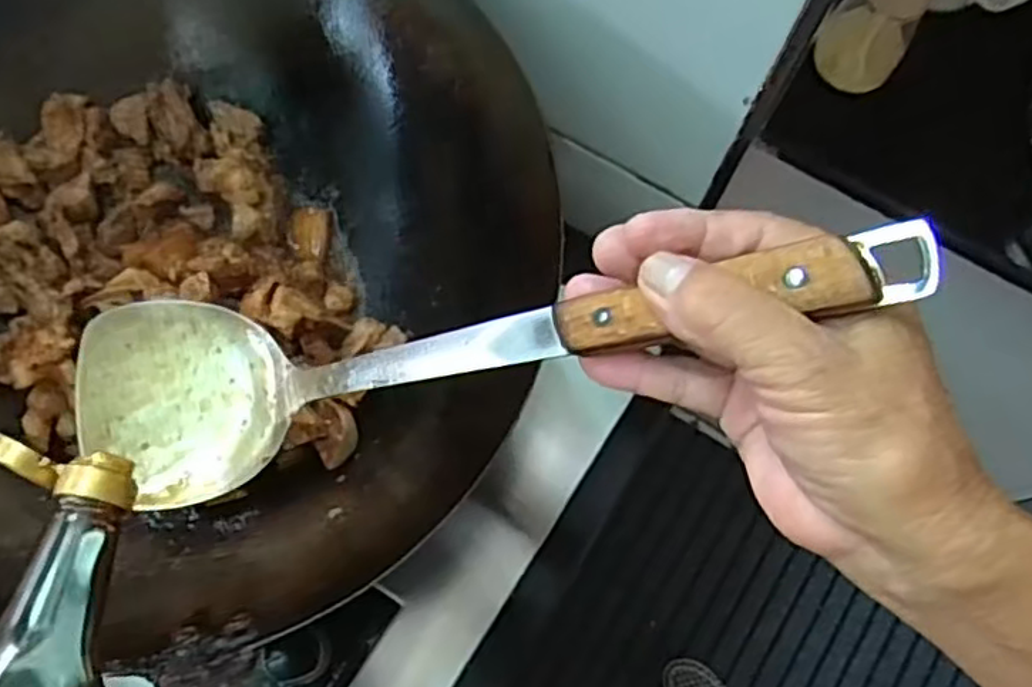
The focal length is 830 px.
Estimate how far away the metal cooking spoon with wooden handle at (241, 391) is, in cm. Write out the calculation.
Opposite edges: (76, 381), (940, 285)
Real span ≈ 33.6 cm
Span in pixels = √((940 - 76)² + (381 - 285)²) = 869 px
Depth = focal length × real span / span in pixels = 830 × 33.6 / 869 = 32.1 cm
